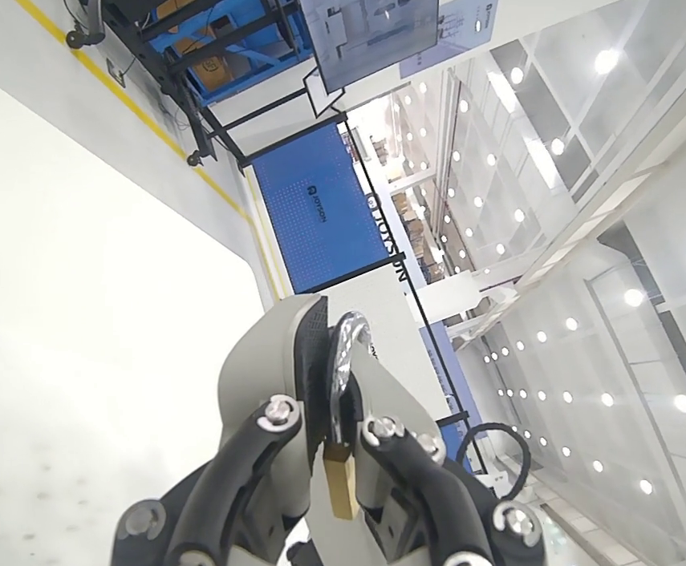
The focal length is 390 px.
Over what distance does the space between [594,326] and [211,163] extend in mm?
6735

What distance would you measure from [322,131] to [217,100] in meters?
0.990

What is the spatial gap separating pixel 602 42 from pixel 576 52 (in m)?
0.372

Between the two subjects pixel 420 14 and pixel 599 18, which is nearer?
pixel 420 14

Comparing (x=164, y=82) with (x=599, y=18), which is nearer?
(x=164, y=82)

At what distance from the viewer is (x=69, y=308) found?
294 mm

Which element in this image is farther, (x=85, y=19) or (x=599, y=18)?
(x=599, y=18)

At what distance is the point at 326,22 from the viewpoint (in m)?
2.231

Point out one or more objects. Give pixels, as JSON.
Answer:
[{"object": "steel shackle", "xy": [345, 358]}]

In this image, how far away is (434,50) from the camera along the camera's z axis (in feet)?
10.671

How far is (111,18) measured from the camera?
1.889 metres

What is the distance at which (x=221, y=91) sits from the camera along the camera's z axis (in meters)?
2.947

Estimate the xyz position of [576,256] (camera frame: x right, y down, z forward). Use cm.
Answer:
(410.0, -45.8, 681.6)

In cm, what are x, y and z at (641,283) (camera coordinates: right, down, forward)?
(466.4, -0.6, 594.7)

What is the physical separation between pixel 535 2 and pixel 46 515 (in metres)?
4.055

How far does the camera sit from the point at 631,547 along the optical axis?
6.165 meters

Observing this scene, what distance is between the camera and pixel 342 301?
3256 millimetres

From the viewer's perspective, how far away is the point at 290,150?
363.7cm
